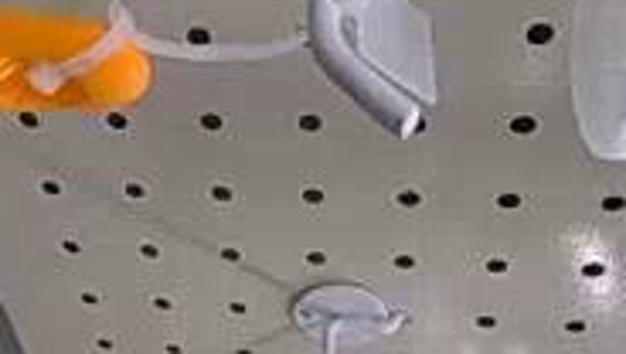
Q1. What's the range from the camera to the point at x=539, y=8 (inches)?
A1. 7.3 inches.

Q2. What's the depth of the point at x=52, y=127 in this frame (inches)?
A2. 8.7 inches.

Q3. Is the point at x=39, y=352 located more distant from the camera compared to the point at x=141, y=212?
A3. Yes.

Q4. How far do you reckon the point at x=52, y=137 is from the point at x=539, y=8 (inches)?
A4. 5.7 inches.

Q5. Check if the point at x=481, y=28 is closer to camera than the point at x=52, y=137.
A5. Yes.

Q6. What's the depth to the point at x=426, y=131 (inches)?
A6. 8.4 inches.

Q7. How far is the point at x=52, y=127 located from the point at x=39, y=352 (inches)?
A7. 5.1 inches.

